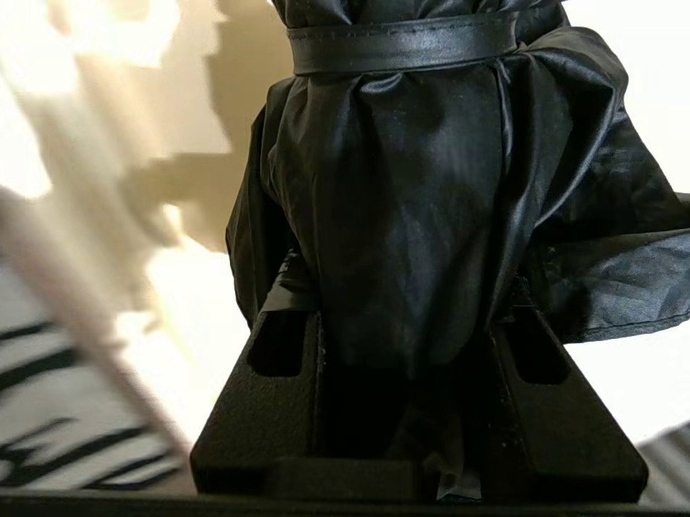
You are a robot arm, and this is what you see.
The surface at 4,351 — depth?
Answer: Somewhere near 64 cm.
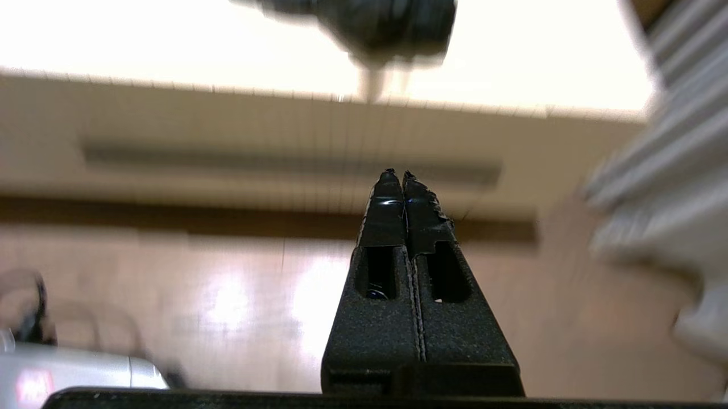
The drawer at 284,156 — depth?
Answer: Somewhere near 51 cm.
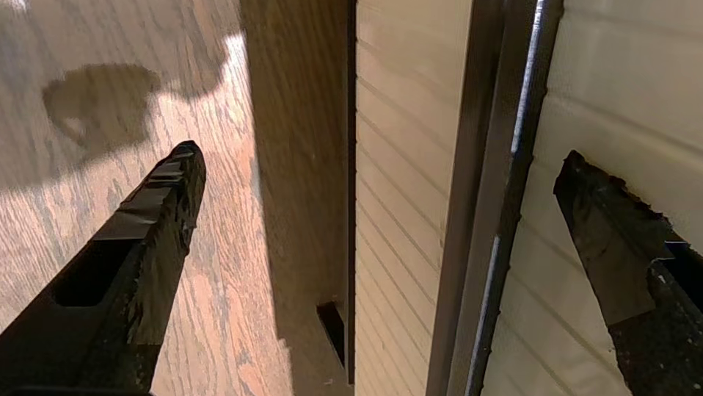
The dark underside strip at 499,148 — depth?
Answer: Somewhere near 15 cm.
